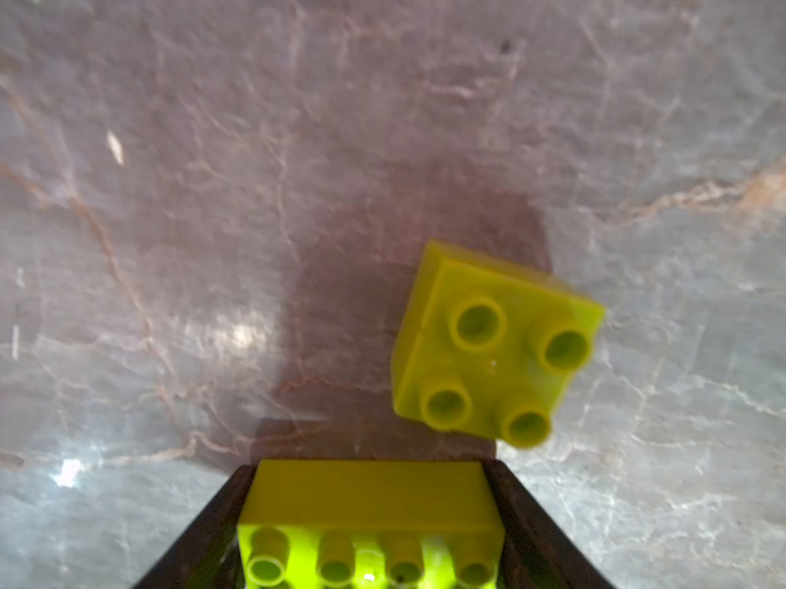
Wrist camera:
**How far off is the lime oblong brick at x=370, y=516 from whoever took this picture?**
~7.9 centimetres

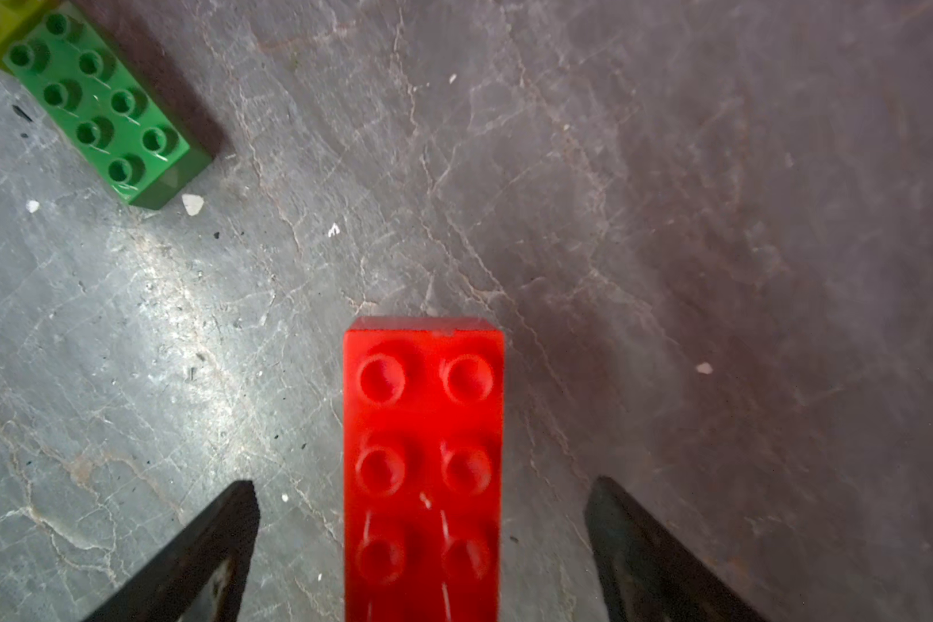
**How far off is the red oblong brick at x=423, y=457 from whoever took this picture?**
~7.4 centimetres

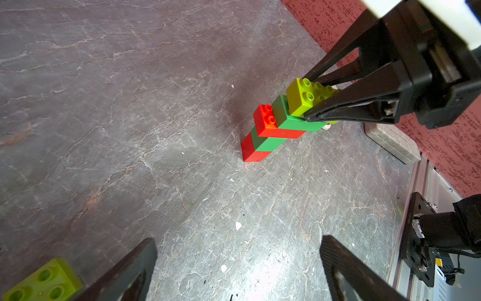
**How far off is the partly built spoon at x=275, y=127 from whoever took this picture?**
~19.8 centimetres

